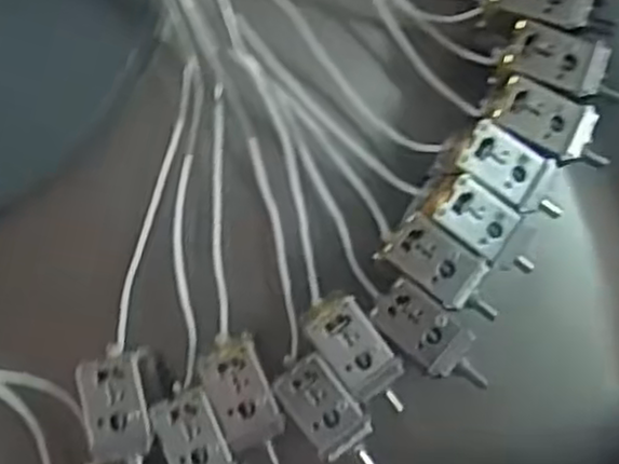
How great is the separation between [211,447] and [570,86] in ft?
0.655

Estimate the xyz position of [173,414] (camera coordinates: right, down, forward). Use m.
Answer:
(-0.052, 0.070, 0.309)

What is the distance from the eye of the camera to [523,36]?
324 mm

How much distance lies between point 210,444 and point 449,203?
0.429 ft

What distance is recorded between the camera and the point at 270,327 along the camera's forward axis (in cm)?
36.7

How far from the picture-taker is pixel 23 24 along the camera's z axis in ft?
1.228

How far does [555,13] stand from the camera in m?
0.323

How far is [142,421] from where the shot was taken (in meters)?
0.307

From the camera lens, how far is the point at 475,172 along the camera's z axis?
12.52 inches

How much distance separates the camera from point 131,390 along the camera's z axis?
1.014 feet

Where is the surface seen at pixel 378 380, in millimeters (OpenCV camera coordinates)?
(27, 57, 310)

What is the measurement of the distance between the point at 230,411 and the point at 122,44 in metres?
0.177

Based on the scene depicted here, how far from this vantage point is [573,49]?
321mm

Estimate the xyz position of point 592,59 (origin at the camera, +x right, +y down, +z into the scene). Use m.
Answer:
(0.113, -0.069, 0.319)

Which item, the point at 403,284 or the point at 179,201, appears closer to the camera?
the point at 403,284

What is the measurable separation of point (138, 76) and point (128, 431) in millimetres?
165

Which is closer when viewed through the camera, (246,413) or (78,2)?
(246,413)

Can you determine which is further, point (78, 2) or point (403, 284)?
point (78, 2)

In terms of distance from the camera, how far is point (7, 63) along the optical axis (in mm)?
373

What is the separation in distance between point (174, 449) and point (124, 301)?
0.265ft
